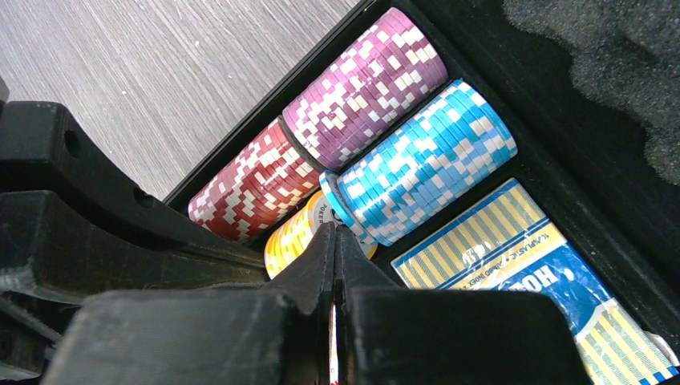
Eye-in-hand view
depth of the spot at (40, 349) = 9.4 centimeters
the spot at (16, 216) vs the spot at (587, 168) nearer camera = the spot at (16, 216)
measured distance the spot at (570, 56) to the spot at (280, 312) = 13.8 centimeters
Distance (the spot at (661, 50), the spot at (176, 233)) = 16.0 centimeters
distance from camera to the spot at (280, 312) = 3.5 centimeters
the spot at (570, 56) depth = 12.2 centimeters
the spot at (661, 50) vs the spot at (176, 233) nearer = the spot at (661, 50)
